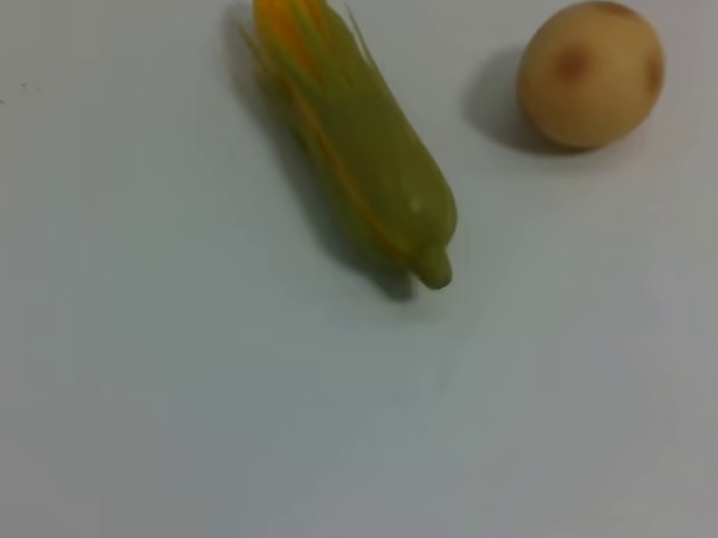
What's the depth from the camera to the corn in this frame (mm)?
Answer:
438 mm.
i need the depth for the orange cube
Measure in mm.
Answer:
No orange cube in this image.
